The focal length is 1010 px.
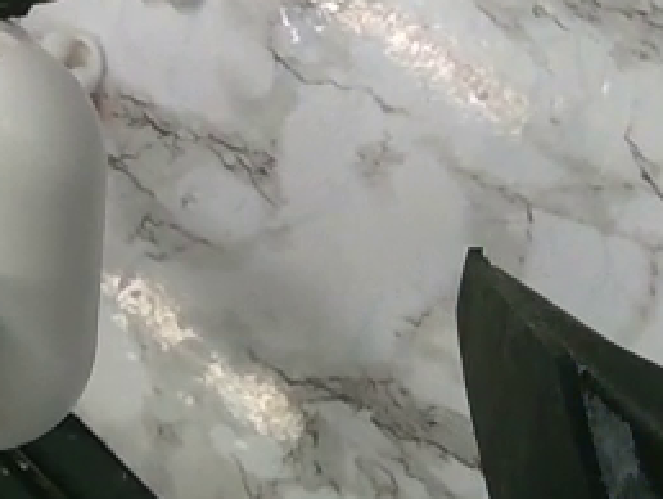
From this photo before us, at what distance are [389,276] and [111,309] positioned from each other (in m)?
0.102

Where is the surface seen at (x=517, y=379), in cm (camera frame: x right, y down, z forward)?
(2.1, 1.5, 12.0)

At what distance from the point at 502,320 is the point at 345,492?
0.233 metres

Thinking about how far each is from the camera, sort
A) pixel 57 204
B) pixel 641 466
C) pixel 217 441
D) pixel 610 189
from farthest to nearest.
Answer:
pixel 217 441 → pixel 610 189 → pixel 57 204 → pixel 641 466

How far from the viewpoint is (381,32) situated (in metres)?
0.351

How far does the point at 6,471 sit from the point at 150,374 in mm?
68

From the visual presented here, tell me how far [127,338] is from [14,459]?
0.209 ft

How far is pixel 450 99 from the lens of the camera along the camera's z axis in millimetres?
345

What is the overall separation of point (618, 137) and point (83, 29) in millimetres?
197

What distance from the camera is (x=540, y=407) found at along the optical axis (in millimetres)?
112

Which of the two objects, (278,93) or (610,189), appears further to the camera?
(278,93)

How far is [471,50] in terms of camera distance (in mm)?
345

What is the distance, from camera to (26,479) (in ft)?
1.220

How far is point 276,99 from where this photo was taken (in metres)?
0.357

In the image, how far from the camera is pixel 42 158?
0.484ft

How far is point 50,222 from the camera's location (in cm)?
15.2

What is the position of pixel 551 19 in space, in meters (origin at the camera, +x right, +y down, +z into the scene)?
(0.073, -0.077, 0.340)

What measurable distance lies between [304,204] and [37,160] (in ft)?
0.687

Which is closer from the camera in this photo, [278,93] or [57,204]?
[57,204]

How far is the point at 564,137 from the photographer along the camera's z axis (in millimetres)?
338

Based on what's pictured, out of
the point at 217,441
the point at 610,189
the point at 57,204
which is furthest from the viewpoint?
the point at 217,441

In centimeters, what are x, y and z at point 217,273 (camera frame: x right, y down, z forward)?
(-4.1, 0.8, 35.9)

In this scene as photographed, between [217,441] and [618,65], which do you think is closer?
[618,65]
